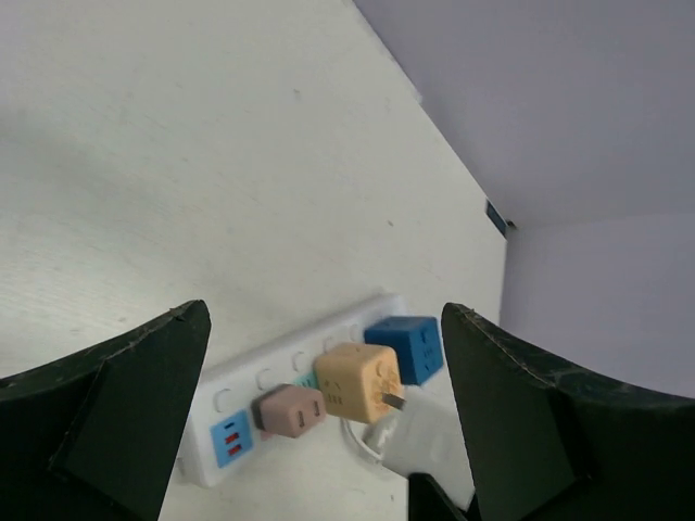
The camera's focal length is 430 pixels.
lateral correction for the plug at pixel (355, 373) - right
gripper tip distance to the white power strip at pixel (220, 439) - 23 cm
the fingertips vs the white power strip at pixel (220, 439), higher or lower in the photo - higher
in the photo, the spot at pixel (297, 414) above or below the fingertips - below
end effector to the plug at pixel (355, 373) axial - 8 cm
